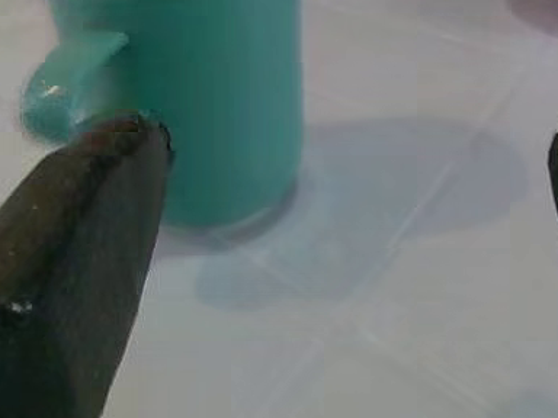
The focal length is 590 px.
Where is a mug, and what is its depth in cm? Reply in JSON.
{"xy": [195, 67], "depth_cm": 17.1}
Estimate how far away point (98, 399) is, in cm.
7.2
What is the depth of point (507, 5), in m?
0.427
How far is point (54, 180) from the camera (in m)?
0.070
